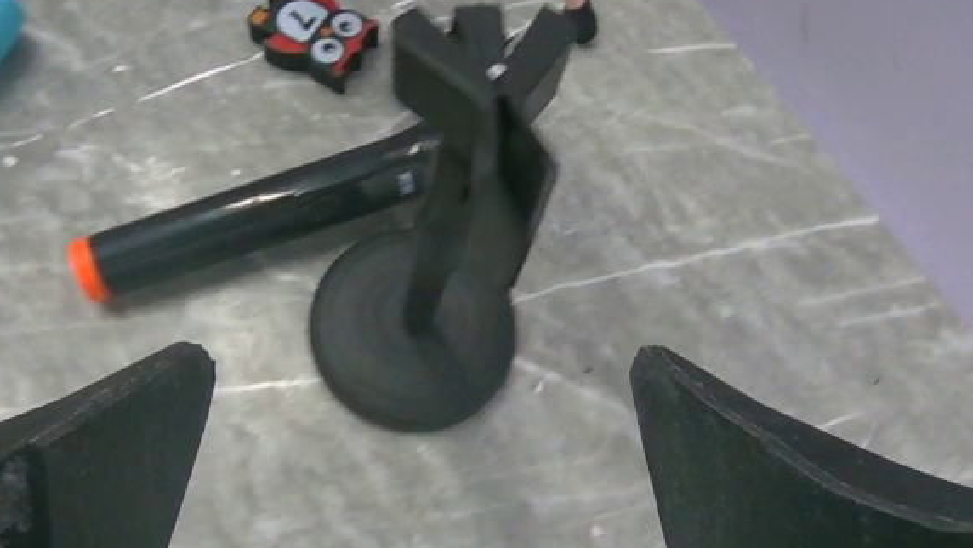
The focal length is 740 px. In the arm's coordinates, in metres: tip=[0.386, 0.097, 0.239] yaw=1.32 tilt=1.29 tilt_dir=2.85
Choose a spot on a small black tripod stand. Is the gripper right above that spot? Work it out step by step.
Small black tripod stand: pixel (412, 317)
Going straight down, the gripper lands at: (366, 503)
Gap right in the picture ≈ 0.017 m
Gap up in the picture ≈ 0.085 m
Picture right, in the arm's axes = (cos(yaw), sin(yaw)) = (cos(1.32), sin(1.32)) = (0.248, 0.969)
Picture up, in the arm's axes = (-sin(yaw), cos(yaw)) = (-0.969, 0.248)
Move = gap right * picture right + gap up * picture up = 0.017 * (0.248, 0.969) + 0.085 * (-0.969, 0.248) = (-0.078, 0.038) m
New position = tip + move = (0.386, 0.097) + (-0.078, 0.038) = (0.308, 0.135) m
Length of the move = sqrt((-0.078)^2 + 0.038^2) = 0.087 m
Lined up (within 0.02 m)? 0.087 >= 0.02, so no
